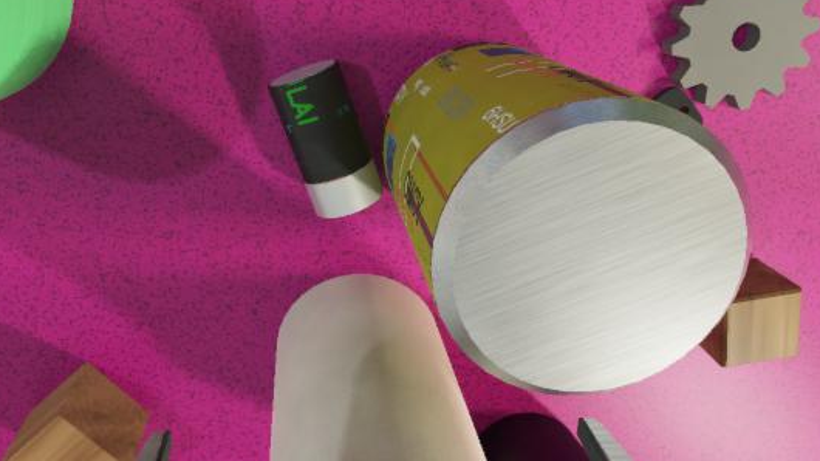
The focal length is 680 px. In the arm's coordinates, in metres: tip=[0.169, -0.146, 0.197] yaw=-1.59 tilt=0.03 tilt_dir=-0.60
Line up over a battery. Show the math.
Battery: pixel (327, 138)
Spot straight below the gripper: (341, 212)
Error right in the picture ≈ -0.006 m
Error up in the picture ≈ 0.036 m
Picture right, in the arm's axes = (cos(yaw), sin(yaw)) = (cos(-1.59), sin(-1.59)) = (-0.019, -1.000)
Picture up, in the arm's axes = (-sin(yaw), cos(yaw)) = (1.000, -0.019)
Move = error right × picture right + error up × picture up = -0.006 × (-0.019, -1.000) + 0.036 × (1.000, -0.019) = (0.036, 0.005) m
New position = tip + move = (0.169, -0.146) + (0.036, 0.005) = (0.205, -0.141) m
Distance to move = √(0.036² + 0.005²) = 0.036 m
Already lined up (within 0.02 m)? 0.036 ≥ 0.02, so no
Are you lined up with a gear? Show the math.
Gear: pixel (763, 44)
Spot straight below the gripper: (341, 212)
Error right in the picture ≈ 0.151 m
Error up in the picture ≈ 0.061 m
Picture right, in the arm's axes = (cos(yaw), sin(yaw)) = (cos(-1.59), sin(-1.59)) = (-0.019, -1.000)
Picture up, in the arm's axes = (-sin(yaw), cos(yaw)) = (1.000, -0.019)
Move = error right × picture right + error up × picture up = 0.151 × (-0.019, -1.000) + 0.061 × (1.000, -0.019) = (0.058, -0.152) m
New position = tip + move = (0.169, -0.146) + (0.058, -0.152) = (0.227, -0.298) m
Distance to move = √(0.058² + (-0.152)²) = 0.163 m
Lined up (within 0.02 m)? 0.163 ≥ 0.02, so no
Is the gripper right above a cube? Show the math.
Cube: pixel (757, 320)
Spot straight below the gripper: (341, 212)
Error right in the picture ≈ 0.153 m
Error up in the picture ≈ -0.038 m
Picture right, in the arm's axes = (cos(yaw), sin(yaw)) = (cos(-1.59), sin(-1.59)) = (-0.019, -1.000)
Picture up, in the arm's axes = (-sin(yaw), cos(yaw)) = (1.000, -0.019)
Move = error right × picture right + error up × picture up = 0.153 × (-0.019, -1.000) + (-0.038) × (1.000, -0.019) = (-0.041, -0.152) m
New position = tip + move = (0.169, -0.146) + (-0.041, -0.152) = (0.128, -0.298) m
Distance to move = √((-0.041)² + (-0.152)²) = 0.157 m
Lined up (within 0.02 m)? 0.157 ≥ 0.02, so no
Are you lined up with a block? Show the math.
Block: pixel (82, 423)
Spot straight below the gripper: (341, 212)
Error right in the picture ≈ -0.099 m
Error up in the picture ≈ -0.069 m
Picture right, in the arm's axes = (cos(yaw), sin(yaw)) = (cos(-1.59), sin(-1.59)) = (-0.019, -1.000)
Picture up, in the arm's axes = (-sin(yaw), cos(yaw)) = (1.000, -0.019)
Move = error right × picture right + error up × picture up = -0.099 × (-0.019, -1.000) + (-0.069) × (1.000, -0.019) = (-0.067, 0.100) m
New position = tip + move = (0.169, -0.146) + (-0.067, 0.100) = (0.102, -0.046) m
Distance to move = √((-0.067)² + 0.100²) = 0.120 m
Lined up (within 0.02 m)? 0.120 ≥ 0.02, so no
